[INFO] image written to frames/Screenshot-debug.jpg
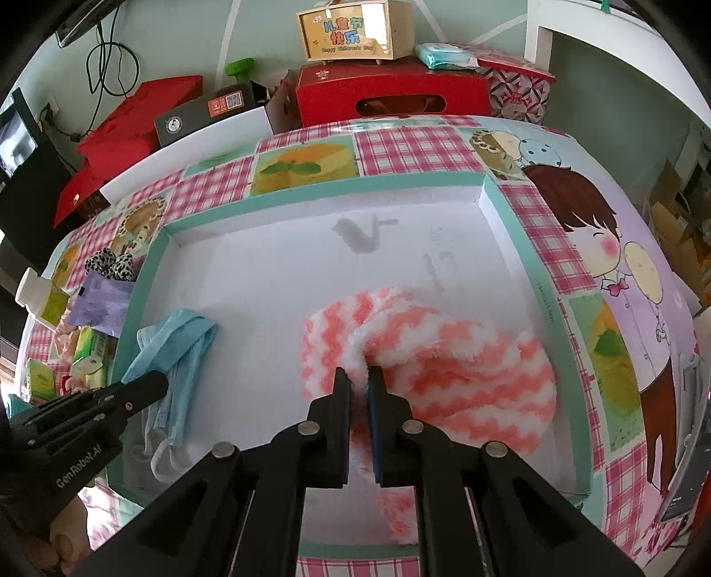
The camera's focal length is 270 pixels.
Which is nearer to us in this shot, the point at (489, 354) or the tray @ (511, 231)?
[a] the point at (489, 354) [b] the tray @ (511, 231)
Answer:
[a]
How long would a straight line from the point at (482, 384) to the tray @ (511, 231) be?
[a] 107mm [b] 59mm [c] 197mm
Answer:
[a]
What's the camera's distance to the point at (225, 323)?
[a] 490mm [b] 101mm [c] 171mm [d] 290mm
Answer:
[c]
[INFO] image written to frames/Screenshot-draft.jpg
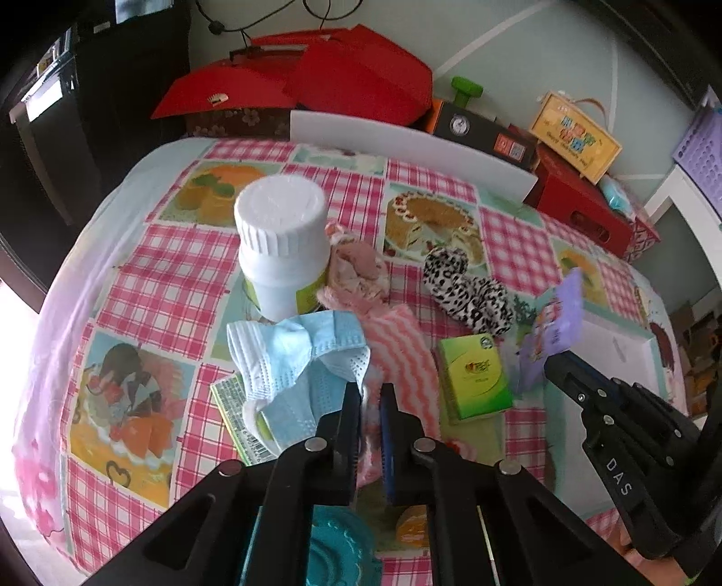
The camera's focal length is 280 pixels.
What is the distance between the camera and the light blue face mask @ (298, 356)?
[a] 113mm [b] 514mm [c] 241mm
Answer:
[a]
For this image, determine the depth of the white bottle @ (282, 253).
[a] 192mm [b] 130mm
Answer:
[b]
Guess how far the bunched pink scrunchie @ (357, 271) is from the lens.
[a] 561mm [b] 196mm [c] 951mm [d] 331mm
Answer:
[b]
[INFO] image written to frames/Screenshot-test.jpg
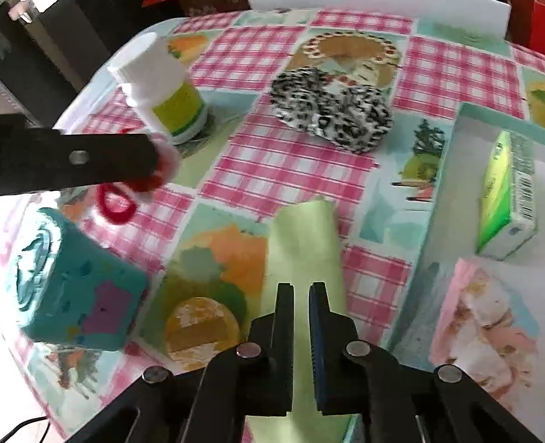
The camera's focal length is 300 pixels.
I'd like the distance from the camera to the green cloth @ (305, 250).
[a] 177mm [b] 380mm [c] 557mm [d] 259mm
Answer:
[a]
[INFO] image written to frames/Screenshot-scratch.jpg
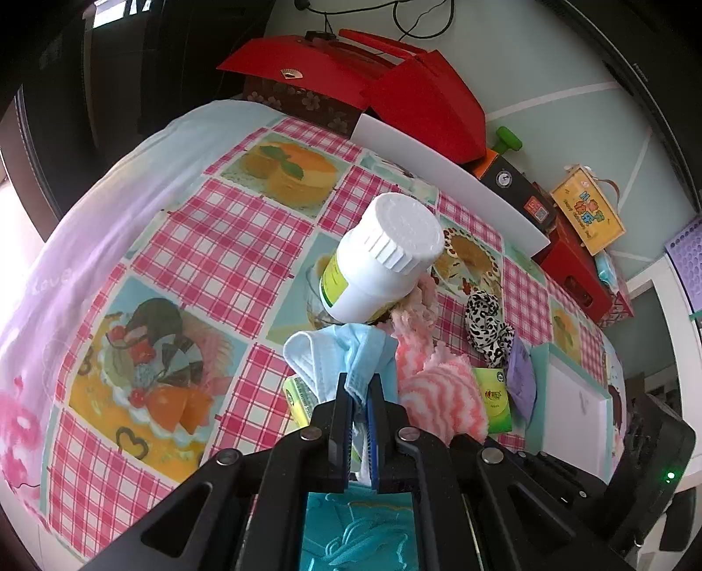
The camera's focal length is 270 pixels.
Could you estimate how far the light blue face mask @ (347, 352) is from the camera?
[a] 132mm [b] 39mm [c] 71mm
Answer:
[a]
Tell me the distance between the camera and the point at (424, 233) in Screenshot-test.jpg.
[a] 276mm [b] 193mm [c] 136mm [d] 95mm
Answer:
[c]
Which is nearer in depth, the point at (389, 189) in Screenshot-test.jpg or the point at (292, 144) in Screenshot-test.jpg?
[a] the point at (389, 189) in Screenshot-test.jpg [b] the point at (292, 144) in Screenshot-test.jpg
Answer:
[a]
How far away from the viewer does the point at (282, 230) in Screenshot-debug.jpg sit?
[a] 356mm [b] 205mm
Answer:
[b]
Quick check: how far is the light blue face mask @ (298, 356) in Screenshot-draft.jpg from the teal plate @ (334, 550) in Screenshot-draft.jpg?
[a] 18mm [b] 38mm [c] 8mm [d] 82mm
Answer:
[d]
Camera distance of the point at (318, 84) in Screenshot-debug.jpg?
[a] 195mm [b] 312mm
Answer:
[b]
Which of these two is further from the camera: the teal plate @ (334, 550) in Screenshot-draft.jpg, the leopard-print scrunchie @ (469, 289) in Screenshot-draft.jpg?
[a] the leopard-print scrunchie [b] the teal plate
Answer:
[a]
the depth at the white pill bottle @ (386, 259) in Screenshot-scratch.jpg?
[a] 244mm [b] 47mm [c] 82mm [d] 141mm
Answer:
[d]
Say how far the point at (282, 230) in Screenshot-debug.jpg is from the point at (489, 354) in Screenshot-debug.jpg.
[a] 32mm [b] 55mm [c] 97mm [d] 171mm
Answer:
[d]
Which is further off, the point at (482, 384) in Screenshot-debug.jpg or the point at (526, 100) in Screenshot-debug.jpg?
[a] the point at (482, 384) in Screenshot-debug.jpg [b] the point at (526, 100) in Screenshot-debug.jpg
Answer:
[b]
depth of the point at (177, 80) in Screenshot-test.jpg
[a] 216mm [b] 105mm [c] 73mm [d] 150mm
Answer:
[a]
